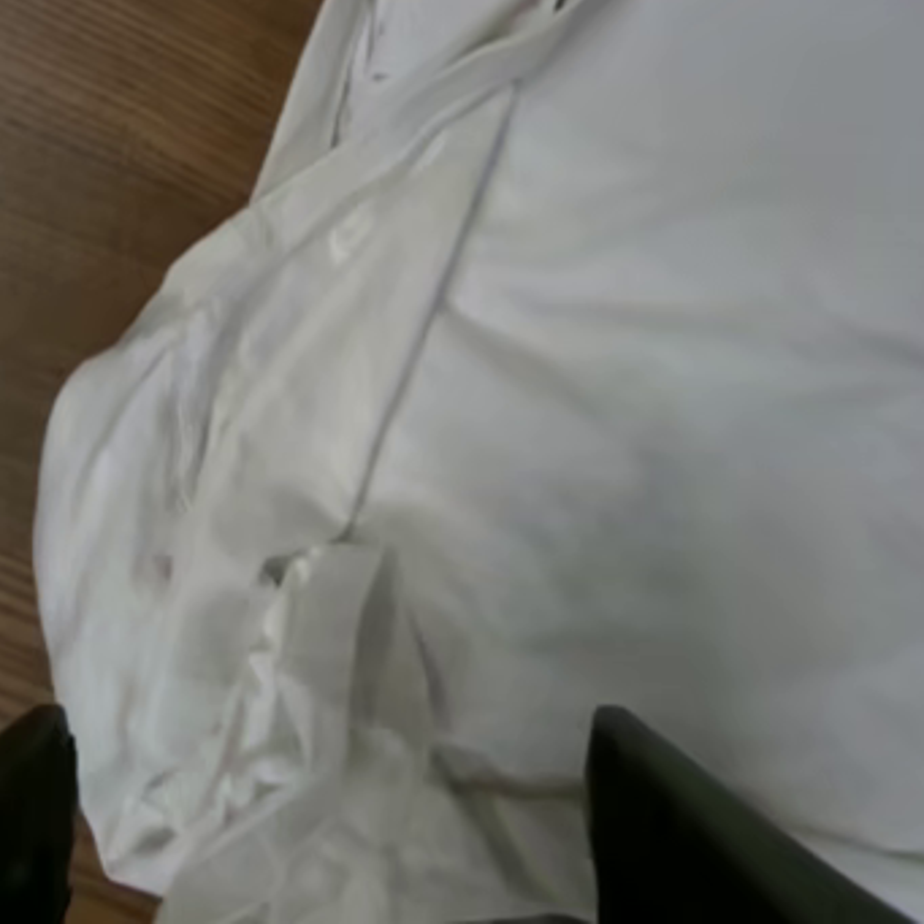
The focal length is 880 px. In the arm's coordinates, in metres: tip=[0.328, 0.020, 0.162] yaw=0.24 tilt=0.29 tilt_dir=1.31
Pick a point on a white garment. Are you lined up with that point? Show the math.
White garment: pixel (651, 399)
Spot straight below the gripper: (253, 433)
Error right in the picture ≈ 0.129 m
Error up in the picture ≈ 0.009 m
Picture right, in the arm's axes = (cos(yaw), sin(yaw)) = (cos(0.24), sin(0.24)) = (0.971, 0.238)
Picture up, in the arm's axes = (-sin(yaw), cos(yaw)) = (-0.238, 0.971)
Move = error right * picture right + error up * picture up = 0.129 * (0.971, 0.238) + 0.009 * (-0.238, 0.971) = (0.123, 0.039) m
Target = tip + move = (0.328, 0.020) + (0.123, 0.039) = (0.451, 0.059) m
Length of the move = sqrt(0.123^2 + 0.039^2) = 0.129 m
Lined up (within 0.02 m)? 0.129 >= 0.02, so no
